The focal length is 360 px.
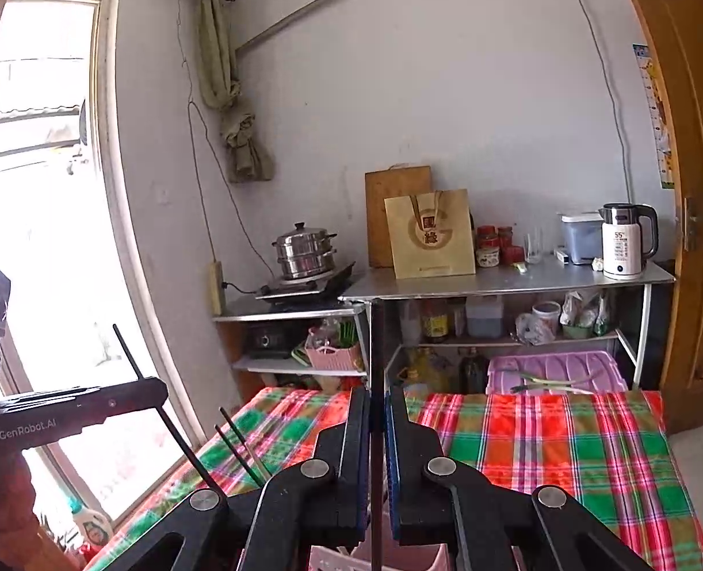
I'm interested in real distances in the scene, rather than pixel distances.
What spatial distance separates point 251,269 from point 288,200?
39.7 cm

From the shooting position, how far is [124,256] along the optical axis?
3.984 feet

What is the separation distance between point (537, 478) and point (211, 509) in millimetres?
452

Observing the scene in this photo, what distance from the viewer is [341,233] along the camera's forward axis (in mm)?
1712

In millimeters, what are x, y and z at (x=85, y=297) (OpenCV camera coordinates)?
(-1215, 28, 1277)

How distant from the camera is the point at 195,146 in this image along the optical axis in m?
1.427

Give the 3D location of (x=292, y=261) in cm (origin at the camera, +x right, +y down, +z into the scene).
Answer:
(-24.8, -10.0, 147.5)

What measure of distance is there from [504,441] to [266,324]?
1315mm

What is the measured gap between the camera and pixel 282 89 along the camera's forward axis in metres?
1.597

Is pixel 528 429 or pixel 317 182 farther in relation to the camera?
pixel 317 182

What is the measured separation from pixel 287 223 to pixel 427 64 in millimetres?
1048

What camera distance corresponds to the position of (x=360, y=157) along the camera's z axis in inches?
62.10

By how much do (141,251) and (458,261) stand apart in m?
1.231

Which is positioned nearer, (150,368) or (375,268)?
(150,368)

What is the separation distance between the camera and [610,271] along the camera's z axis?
0.924 meters

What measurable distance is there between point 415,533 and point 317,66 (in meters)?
1.848

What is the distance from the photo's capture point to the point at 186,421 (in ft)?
4.632

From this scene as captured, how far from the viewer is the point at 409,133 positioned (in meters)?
1.464

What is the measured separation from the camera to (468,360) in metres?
1.539

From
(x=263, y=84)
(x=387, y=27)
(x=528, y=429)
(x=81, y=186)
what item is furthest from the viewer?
(x=263, y=84)

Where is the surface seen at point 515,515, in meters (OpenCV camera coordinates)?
(0.035, 0.049, 0.058)

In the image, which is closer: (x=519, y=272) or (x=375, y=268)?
(x=519, y=272)

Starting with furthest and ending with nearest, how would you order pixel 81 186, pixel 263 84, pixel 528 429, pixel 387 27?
pixel 263 84
pixel 387 27
pixel 81 186
pixel 528 429
